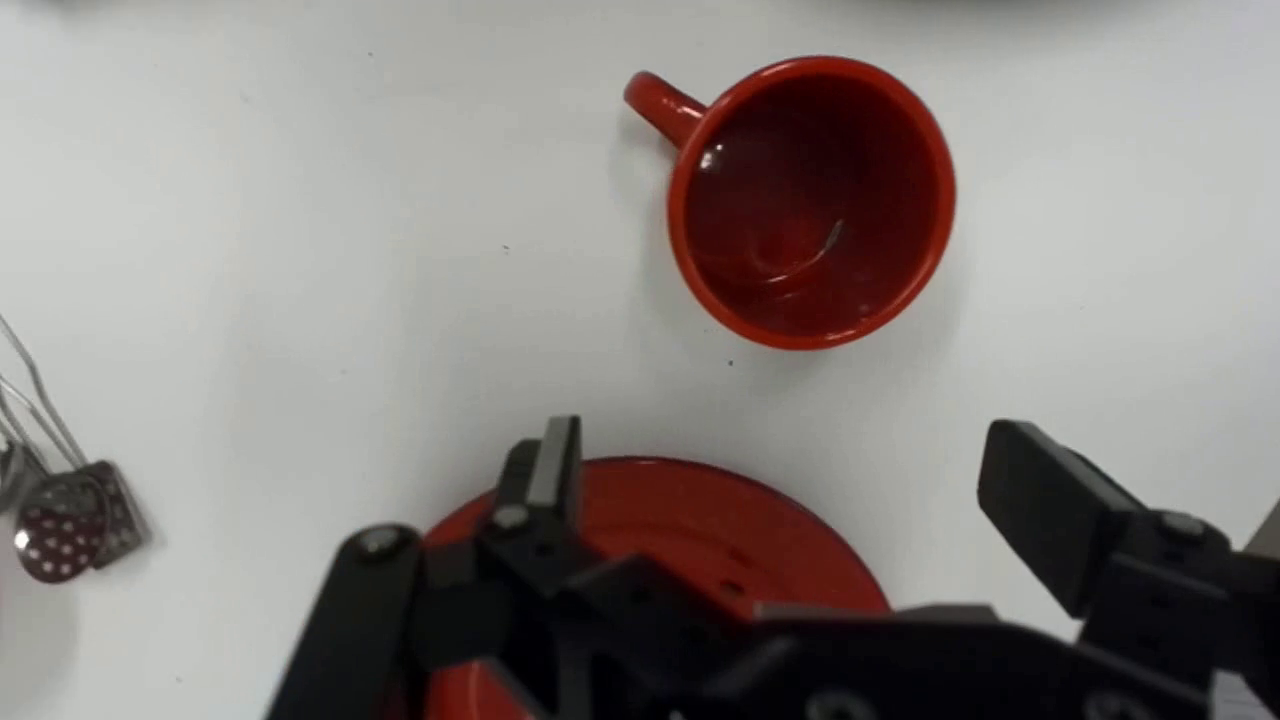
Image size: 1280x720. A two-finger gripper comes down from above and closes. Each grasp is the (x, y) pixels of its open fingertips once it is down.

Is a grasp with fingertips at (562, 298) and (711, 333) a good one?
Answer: No

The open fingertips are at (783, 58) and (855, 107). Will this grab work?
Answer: No

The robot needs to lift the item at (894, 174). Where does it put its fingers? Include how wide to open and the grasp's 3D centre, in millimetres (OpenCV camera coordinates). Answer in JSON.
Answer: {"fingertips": [[808, 128], [830, 36]], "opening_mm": 30, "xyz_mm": [60, -94, 248]}

